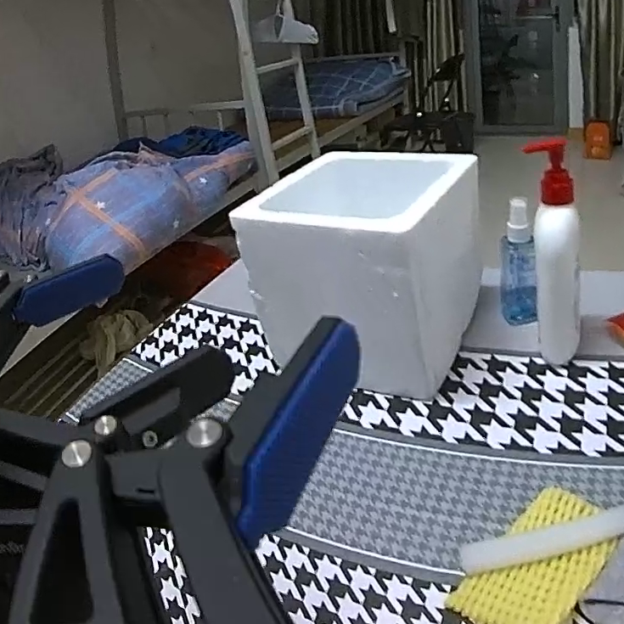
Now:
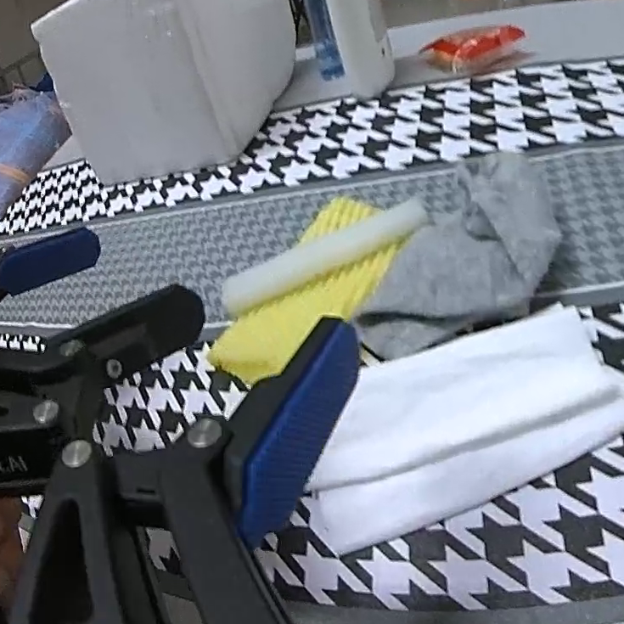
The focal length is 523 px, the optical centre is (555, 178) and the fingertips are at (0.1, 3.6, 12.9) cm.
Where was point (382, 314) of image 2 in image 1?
[605, 601]
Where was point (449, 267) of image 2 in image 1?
out of view
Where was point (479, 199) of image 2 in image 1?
out of view
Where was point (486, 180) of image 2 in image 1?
out of view
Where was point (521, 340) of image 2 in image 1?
out of view
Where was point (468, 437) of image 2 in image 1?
out of view
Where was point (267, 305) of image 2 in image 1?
[499, 572]
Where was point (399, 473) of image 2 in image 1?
out of view
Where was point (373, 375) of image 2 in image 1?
out of view
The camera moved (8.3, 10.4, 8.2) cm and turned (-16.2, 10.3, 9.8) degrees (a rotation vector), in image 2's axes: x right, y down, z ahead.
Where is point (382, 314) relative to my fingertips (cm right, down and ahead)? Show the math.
Match in image 1: (605, 601)
Lens distortion: too large to triangulate
Depth ≈ 19.3 cm
Right of the camera ≈ -6.8 cm
Down from the camera ≈ 5.3 cm
From the fingertips = (right, down, depth) − fingertips = (-6.8, 5.3, 19.3) − (0.1, 3.6, 12.9) = (-6.9, 1.7, 6.4) cm
Is that point where the fingertips would close? no
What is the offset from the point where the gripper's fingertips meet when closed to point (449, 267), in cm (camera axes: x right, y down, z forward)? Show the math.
Match in image 1: out of view, so can't triangulate
Depth ≈ 20.1 cm
Right of the camera = (x − centre x) × depth / focal length = (449 − 555) × 20.1 / 523 = -4.1 cm
Down from the camera = (y − centre y) × depth / focal length = (267 − 178) × 20.1 / 523 = 3.4 cm
From the fingertips = (right, down, depth) − fingertips = (-4.1, 3.4, 20.1) − (0.1, 3.6, 12.9) = (-4.2, -0.2, 7.2) cm
Is that point where the fingertips would close? no
